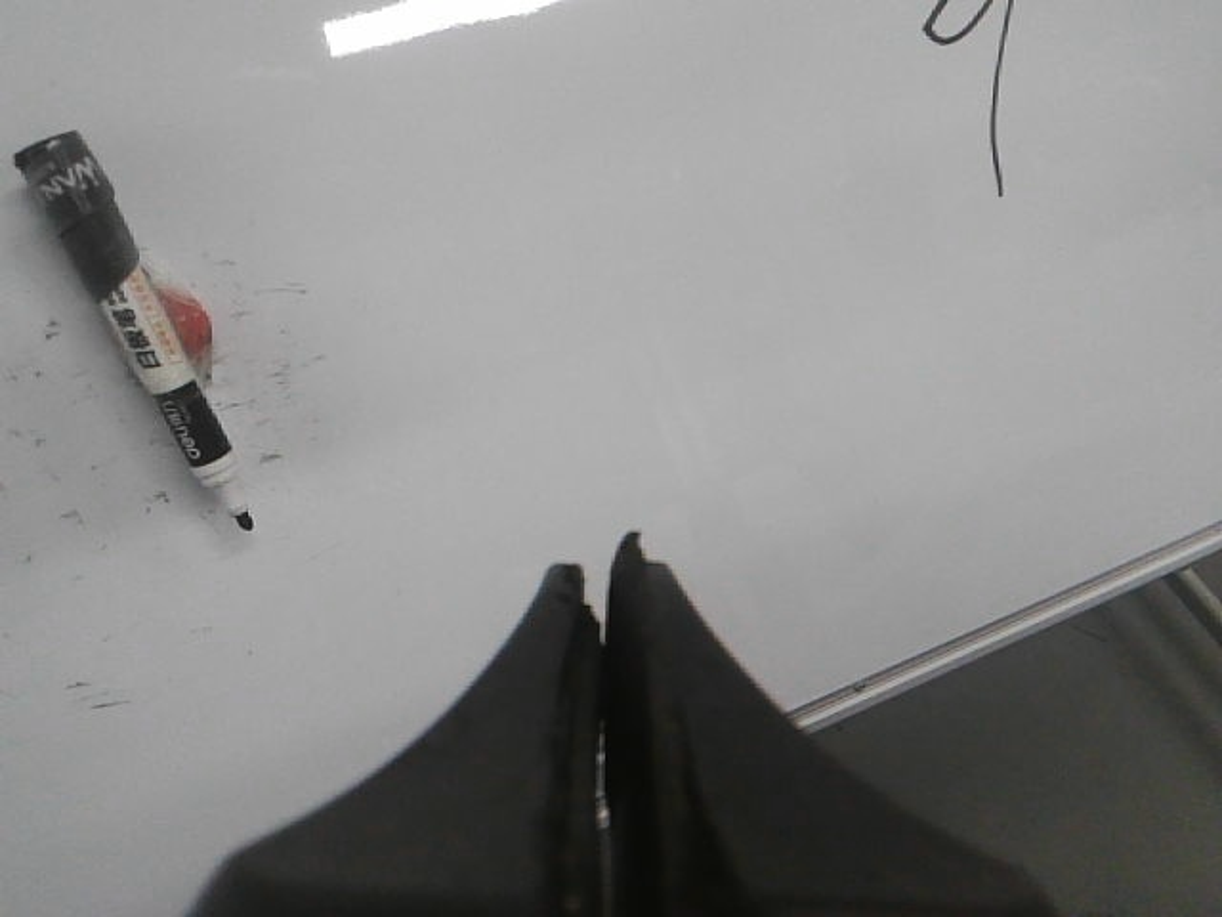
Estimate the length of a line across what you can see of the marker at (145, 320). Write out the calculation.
True size ≈ 12.5 cm
Endpoints: (43, 140), (244, 494)
Apparent size = √((244 - 43)² + (494 - 140)²) = 407 px
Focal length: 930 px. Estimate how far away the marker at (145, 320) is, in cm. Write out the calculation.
Distance from the camera = focal length × true size / apparent size = 930 × 12.5 / 407 = 28.6 cm
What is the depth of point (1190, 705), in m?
1.167
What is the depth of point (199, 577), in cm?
35.2
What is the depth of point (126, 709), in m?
0.359
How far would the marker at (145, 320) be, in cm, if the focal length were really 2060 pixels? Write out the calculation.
Distance from the camera = focal length × true size / apparent size = 2060 × 12.5 / 407 = 63.3 cm
